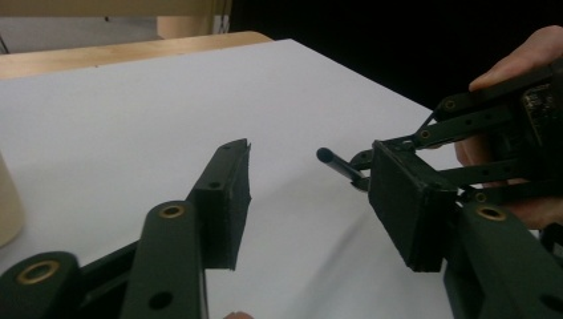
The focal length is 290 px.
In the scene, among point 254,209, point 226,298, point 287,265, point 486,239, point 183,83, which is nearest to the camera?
point 486,239

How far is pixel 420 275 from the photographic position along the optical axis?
228 millimetres

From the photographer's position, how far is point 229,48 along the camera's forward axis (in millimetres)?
489

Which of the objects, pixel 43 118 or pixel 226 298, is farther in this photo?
pixel 43 118

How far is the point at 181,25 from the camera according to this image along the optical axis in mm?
1927

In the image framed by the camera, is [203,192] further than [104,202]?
No

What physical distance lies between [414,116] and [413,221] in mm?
431

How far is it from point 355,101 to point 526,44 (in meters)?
0.294

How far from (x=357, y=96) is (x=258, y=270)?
353 millimetres

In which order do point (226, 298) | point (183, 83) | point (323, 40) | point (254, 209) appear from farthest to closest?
point (323, 40) > point (183, 83) > point (254, 209) > point (226, 298)

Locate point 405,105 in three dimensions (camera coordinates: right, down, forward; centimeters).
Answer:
(21.3, -9.0, 48.6)

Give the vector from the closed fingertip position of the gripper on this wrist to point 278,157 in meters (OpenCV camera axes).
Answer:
(-0.013, -0.008, 0.187)

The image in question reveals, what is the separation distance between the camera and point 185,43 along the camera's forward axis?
51.4 centimetres

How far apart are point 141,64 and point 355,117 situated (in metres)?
0.299

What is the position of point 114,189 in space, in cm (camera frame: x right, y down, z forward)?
(-12.6, 2.3, 21.9)

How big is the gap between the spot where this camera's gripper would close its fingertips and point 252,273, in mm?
114

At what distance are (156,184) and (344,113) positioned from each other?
0.276 meters

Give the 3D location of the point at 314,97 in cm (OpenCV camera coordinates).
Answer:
(5.0, -9.1, 42.7)

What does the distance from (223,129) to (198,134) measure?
0.096 ft

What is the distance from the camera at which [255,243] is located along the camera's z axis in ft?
0.702

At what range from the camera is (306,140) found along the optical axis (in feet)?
1.103

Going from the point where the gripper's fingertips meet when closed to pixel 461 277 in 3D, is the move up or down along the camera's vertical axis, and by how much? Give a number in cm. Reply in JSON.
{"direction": "down", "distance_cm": 2.2}

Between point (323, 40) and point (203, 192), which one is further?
point (323, 40)

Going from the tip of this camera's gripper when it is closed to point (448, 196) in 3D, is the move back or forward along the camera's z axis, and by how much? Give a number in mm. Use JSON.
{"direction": "back", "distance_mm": 41}

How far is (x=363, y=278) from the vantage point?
21.4 cm

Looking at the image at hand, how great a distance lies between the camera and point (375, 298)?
0.204m

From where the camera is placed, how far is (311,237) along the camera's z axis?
23.1cm
